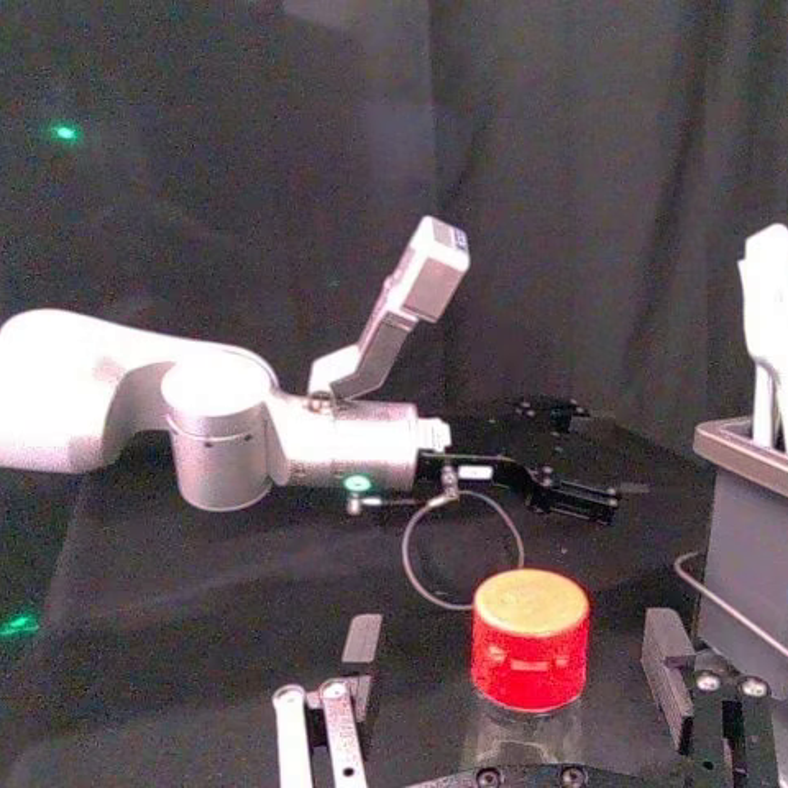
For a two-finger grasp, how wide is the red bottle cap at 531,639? 2.9 cm.
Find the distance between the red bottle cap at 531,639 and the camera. 15.0 cm.
